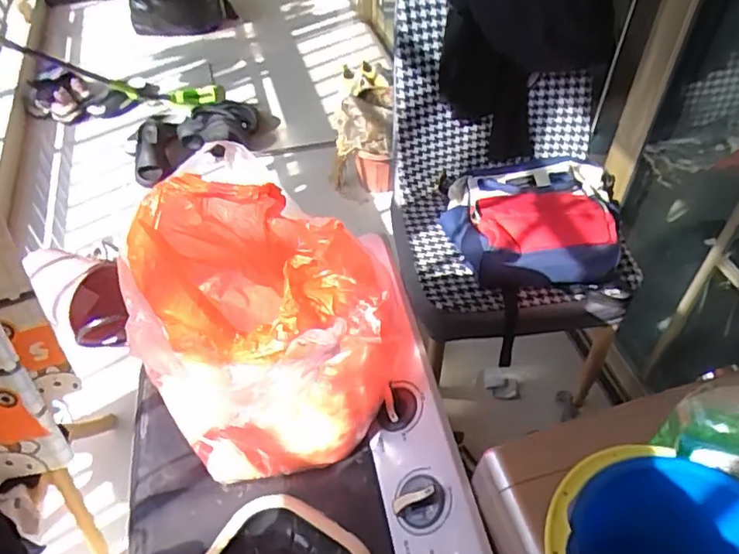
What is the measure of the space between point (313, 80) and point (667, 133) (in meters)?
1.25

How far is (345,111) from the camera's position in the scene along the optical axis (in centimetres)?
168.1

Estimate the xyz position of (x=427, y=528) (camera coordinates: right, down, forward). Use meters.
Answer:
(0.059, 0.257, 0.605)

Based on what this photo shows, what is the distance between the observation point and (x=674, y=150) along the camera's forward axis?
1.31m

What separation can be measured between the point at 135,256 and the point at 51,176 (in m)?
1.83

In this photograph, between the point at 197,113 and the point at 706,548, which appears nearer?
the point at 706,548

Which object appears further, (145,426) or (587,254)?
(587,254)

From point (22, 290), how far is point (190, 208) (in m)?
0.60

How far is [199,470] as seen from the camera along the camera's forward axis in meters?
0.68

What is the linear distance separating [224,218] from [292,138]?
1541mm

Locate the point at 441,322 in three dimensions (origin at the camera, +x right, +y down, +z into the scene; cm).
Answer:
(13.9, 8.8, 115.2)

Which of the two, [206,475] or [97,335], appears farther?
[97,335]

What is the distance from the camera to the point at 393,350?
630 millimetres

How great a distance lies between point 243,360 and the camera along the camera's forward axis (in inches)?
25.82

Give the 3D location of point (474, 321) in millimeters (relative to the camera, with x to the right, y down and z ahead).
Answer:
(201, 85, 1133)

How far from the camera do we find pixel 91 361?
150.2 cm

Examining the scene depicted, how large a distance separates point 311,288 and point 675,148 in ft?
3.35

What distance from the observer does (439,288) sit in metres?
1.15

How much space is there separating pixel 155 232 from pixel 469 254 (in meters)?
0.69

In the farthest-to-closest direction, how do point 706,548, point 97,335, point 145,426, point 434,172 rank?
1. point 97,335
2. point 434,172
3. point 145,426
4. point 706,548

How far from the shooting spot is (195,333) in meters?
0.66

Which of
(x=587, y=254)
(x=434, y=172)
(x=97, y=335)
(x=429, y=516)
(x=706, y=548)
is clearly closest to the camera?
(x=706, y=548)

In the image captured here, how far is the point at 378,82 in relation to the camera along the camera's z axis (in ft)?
6.23
